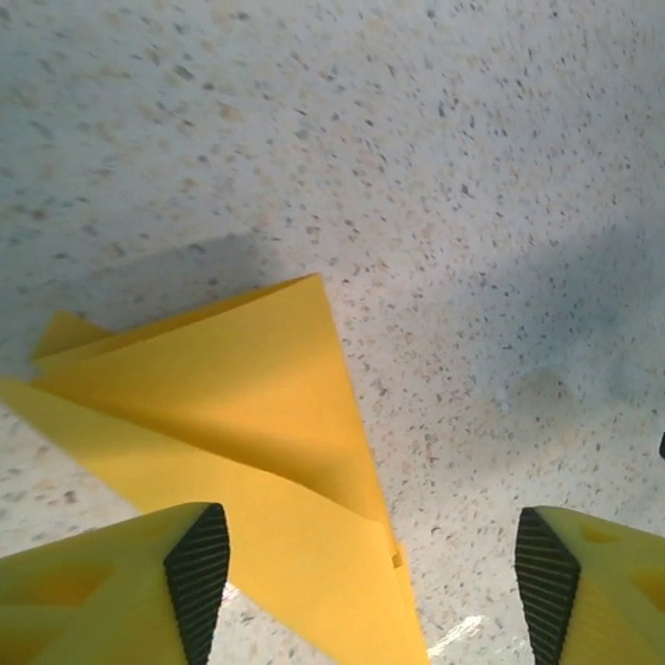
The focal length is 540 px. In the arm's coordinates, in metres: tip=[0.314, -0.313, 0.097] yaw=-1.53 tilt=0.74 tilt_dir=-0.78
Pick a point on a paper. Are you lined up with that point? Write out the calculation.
Paper: pixel (220, 402)
Spot straight below the gripper: (225, 448)
Offset right in the picture: about -0.001 m
Offset up in the picture: about 0.014 m
Picture right, in the arm's axes = (cos(yaw), sin(yaw)) = (cos(-1.53), sin(-1.53)) = (0.041, -0.999)
Picture up, in the arm's axes = (-sin(yaw), cos(yaw)) = (0.999, 0.041)
Move = offset right * picture right + offset up * picture up = -0.001 * (0.041, -0.999) + 0.014 * (0.999, 0.041) = (0.014, 0.002) m
Target = tip + move = (0.314, -0.313) + (0.014, 0.002) = (0.328, -0.311) m
Length of the move = sqrt(0.014^2 + 0.002^2) = 0.014 m
Lined up (within 0.02 m)? 0.014 < 0.02, so yes
